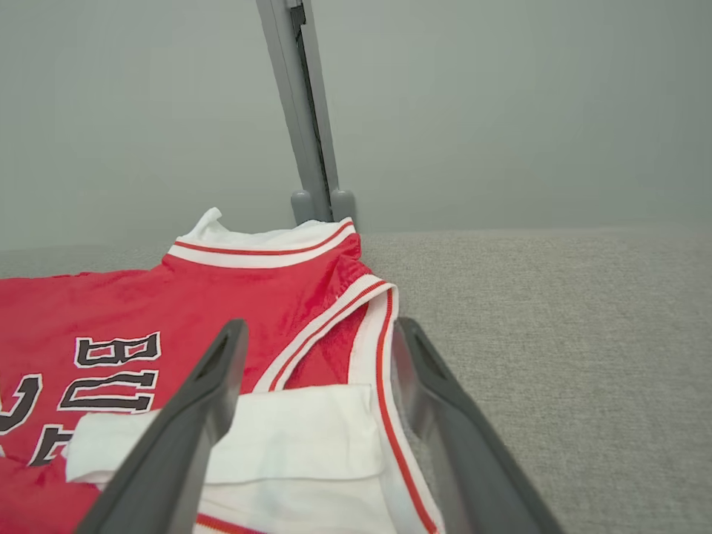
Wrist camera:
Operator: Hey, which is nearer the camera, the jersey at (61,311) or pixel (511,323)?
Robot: pixel (511,323)
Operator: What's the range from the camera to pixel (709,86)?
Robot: approx. 48.4 cm
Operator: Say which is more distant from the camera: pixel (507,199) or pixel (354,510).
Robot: pixel (507,199)
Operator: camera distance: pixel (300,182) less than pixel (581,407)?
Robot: no
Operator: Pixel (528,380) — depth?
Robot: approx. 18.7 cm
